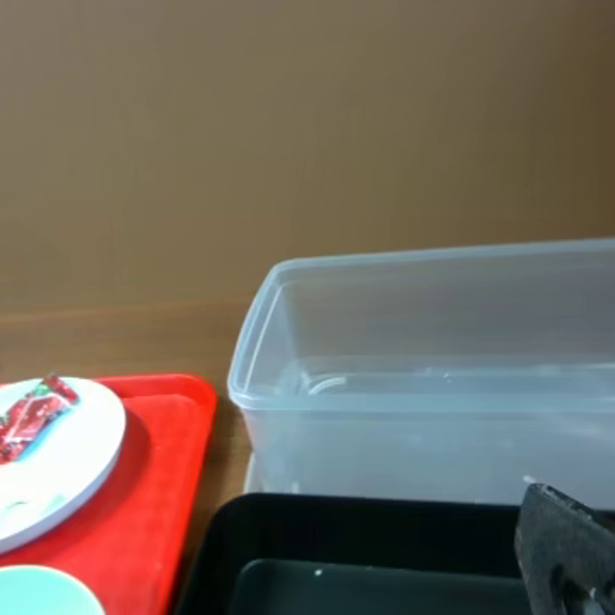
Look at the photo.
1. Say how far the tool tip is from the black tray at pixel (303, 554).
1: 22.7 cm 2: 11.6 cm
1: 22.7 cm
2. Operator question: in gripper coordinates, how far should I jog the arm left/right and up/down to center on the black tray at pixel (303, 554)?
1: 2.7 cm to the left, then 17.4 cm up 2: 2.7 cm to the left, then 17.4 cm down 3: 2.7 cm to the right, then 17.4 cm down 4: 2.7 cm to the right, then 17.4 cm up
3: 2.7 cm to the right, then 17.4 cm down
